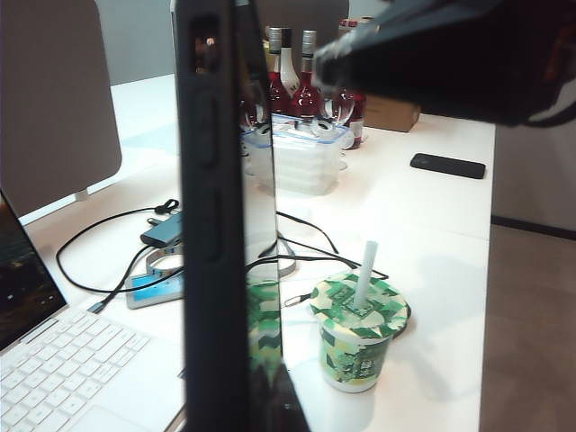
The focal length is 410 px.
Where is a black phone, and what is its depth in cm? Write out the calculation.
Pixel: (456, 166)
Edges: (413, 159), (484, 172)
Apparent span = sqrt((484 - 413)^2 + (172 - 159)^2) = 72 px
True span: about 16.2 cm
Distance = focal length * true span / apparent span = 410 * 16.2 / 72 = 92.2 cm
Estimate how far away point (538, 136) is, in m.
2.049
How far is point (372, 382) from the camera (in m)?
0.410
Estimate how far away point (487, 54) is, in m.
0.158
